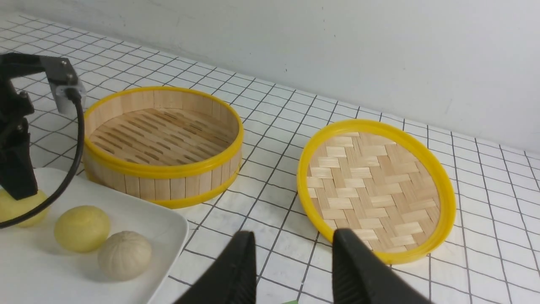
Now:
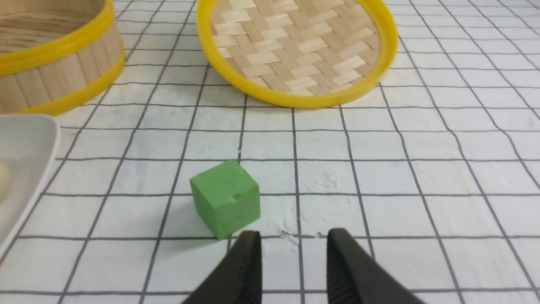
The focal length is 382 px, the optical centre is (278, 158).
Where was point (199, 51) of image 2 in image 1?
[293, 176]
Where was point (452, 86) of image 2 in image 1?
[491, 276]
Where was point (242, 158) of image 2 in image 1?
[303, 290]
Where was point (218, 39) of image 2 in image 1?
[310, 180]
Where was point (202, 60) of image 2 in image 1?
[294, 186]
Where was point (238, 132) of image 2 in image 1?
[305, 265]
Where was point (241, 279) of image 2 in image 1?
on the gripper
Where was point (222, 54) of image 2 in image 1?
[310, 193]
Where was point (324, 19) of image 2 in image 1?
[398, 180]
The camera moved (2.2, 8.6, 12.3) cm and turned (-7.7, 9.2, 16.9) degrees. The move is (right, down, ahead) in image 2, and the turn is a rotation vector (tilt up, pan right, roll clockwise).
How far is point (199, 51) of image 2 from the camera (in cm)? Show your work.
Same point in image 1: (293, 176)
Lens distortion: small
Corrected for the turn = (293, 176) rotated by (7.7, -9.2, -16.9) degrees = (229, 129)
Shift in y = 129 - 51 = 78 px
Pixels from centre = 129 - 158 = -29 px
Depth = (focal length * move down - pixels from centre * move ahead) / shift = (382 * 8.6 - (-29) * 12.3) / 78 = (3285.2 - (-356.7)) / 78 = 3641.9 / 78 = 46.7 cm
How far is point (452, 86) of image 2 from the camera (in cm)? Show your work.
Same point in image 1: (491, 276)
Lens distortion: small
Corrected for the turn = (491, 276) rotated by (7.7, -9.2, -16.9) degrees = (429, 164)
Shift in y = 164 - 86 = 78 px
Pixels from centre = 164 - 158 = 6 px
Depth = (focal length * move down - pixels from centre * move ahead) / shift = (382 * 8.6 - 6 * 12.3) / 78 = (3285.2 - 73.8) / 78 = 3211.4 / 78 = 41.2 cm
